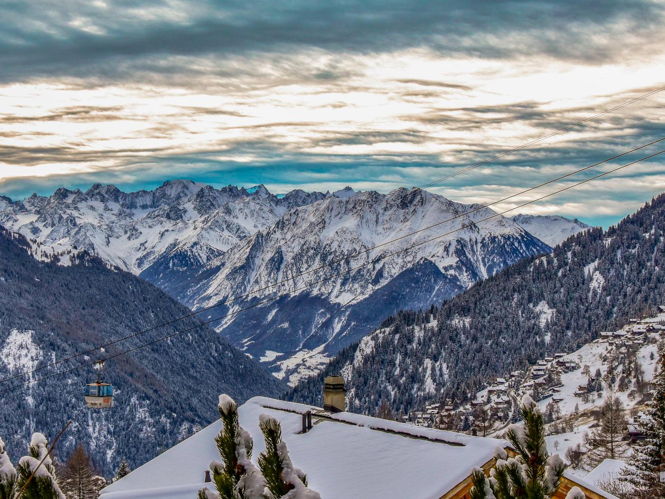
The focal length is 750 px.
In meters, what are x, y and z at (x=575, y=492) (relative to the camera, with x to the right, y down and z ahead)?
(1.29, 1.29, 4.08)

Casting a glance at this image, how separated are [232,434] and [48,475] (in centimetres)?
117

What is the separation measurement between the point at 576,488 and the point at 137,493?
37.8 ft

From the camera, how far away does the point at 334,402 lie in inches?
772

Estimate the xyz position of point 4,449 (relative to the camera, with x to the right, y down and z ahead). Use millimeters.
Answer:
(-1208, 740, 2722)

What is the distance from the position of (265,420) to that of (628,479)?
109 feet

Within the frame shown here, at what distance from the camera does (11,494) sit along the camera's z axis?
2.54 metres

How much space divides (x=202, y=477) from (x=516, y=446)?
505 inches

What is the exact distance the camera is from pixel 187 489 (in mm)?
14195

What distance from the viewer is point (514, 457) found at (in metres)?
4.43

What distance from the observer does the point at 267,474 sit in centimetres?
347

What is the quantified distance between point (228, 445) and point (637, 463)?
104 ft

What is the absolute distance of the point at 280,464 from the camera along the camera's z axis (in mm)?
3485

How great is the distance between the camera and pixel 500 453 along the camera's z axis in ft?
13.8

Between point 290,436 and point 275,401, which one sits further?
point 275,401

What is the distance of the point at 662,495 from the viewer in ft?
94.0

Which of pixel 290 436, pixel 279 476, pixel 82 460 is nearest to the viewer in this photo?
pixel 279 476

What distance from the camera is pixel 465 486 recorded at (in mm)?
11719

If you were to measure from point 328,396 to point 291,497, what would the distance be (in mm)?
16898

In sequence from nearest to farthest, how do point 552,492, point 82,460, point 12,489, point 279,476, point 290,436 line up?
point 12,489, point 279,476, point 552,492, point 290,436, point 82,460

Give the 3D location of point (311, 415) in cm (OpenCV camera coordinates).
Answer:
(-49, 384, 1737)

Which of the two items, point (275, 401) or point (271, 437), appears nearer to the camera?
point (271, 437)
